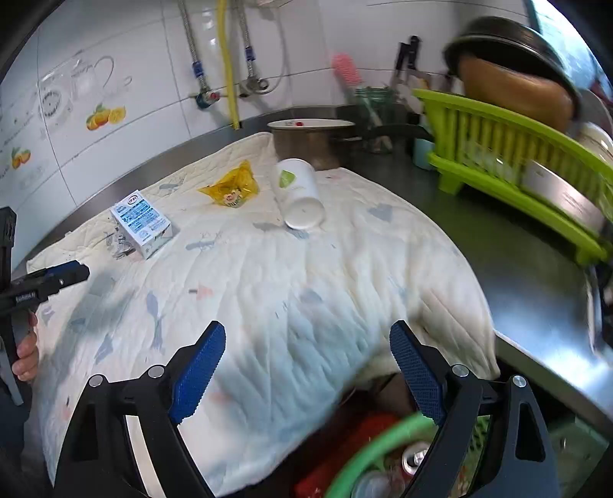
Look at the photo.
**Question:** depth of the spot at (241,290)
Answer in a sentence.
**Answer:** The depth is 23.9 cm.

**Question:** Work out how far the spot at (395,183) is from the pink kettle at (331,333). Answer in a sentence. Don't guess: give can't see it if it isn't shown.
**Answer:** can't see it

**Question:** Can the camera see the tipped white paper cup right now? Yes or no?
**Answer:** Yes.

**Question:** So how far away from us is the spot at (433,98) in this picture? Tell me briefly.
**Answer:** Roughly 25.3 cm from the viewpoint.

